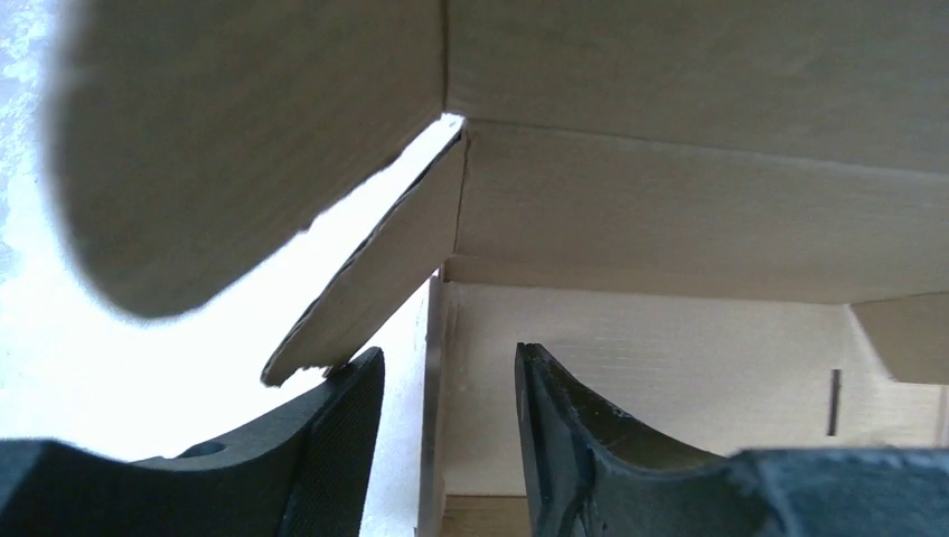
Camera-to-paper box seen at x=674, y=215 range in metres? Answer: Around 0.103 m
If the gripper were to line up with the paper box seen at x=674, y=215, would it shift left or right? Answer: Right
